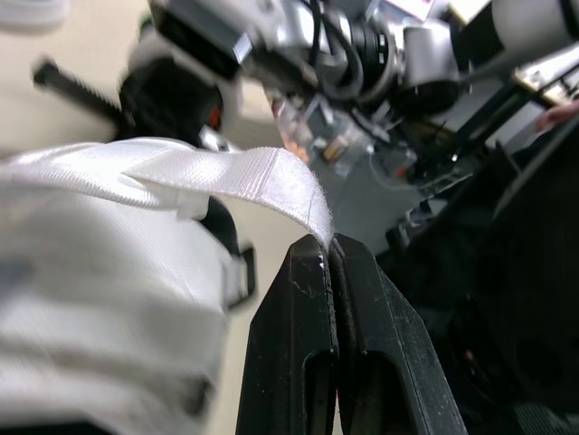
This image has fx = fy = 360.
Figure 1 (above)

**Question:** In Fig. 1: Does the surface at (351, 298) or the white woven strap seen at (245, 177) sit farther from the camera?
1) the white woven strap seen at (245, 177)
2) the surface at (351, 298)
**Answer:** 1)

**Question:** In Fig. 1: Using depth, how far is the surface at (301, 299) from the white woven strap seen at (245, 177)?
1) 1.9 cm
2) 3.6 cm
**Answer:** 2)

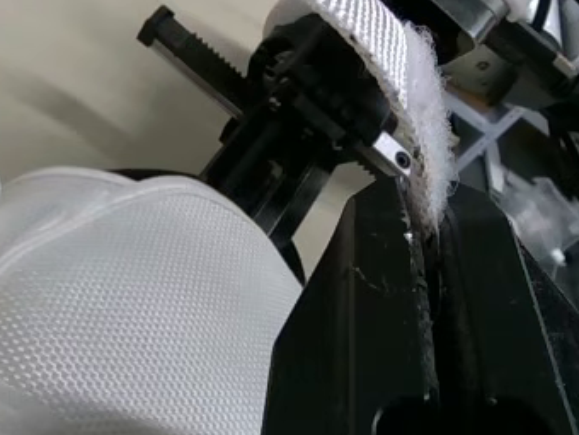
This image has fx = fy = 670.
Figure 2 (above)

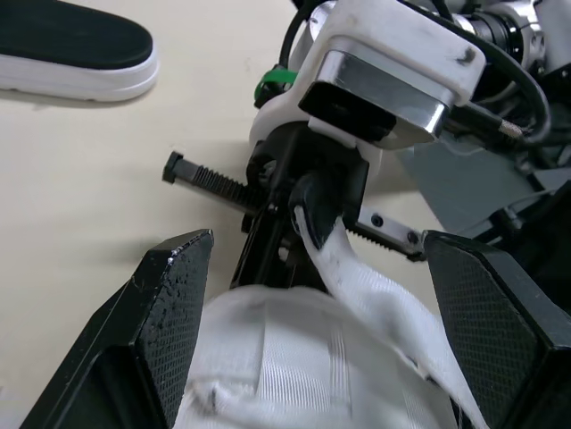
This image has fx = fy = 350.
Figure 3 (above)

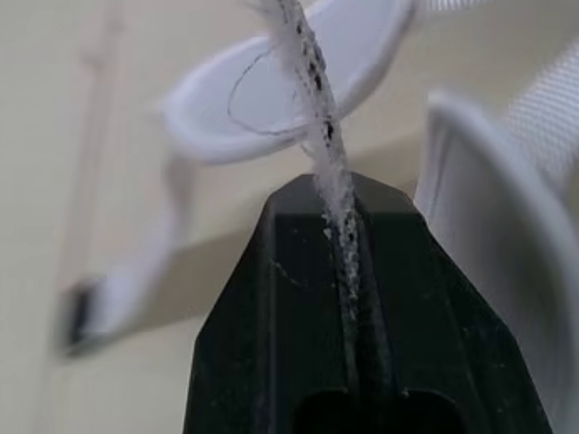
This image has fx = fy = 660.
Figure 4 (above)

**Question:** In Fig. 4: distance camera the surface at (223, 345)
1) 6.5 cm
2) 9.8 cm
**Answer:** 1)

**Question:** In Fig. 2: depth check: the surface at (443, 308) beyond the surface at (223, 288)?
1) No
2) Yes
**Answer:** 1)

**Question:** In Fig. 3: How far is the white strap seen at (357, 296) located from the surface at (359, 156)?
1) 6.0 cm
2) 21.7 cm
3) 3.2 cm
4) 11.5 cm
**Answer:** 1)

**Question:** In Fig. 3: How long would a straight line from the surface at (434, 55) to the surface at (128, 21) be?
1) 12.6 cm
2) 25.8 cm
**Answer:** 2)

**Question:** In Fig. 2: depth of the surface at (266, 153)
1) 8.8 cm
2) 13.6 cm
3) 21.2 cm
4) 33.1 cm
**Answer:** 3)

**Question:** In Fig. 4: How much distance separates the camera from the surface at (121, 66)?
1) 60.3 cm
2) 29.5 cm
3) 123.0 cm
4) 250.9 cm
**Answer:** 2)

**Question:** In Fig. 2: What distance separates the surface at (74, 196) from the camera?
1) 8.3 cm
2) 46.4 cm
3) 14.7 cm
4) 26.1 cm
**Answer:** 3)

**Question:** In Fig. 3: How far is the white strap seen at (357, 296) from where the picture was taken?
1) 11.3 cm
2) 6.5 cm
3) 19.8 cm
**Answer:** 1)

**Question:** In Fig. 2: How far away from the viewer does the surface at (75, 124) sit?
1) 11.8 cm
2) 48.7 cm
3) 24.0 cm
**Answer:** 3)

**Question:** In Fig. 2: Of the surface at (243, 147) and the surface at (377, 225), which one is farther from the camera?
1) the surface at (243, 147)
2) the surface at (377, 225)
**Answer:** 1)

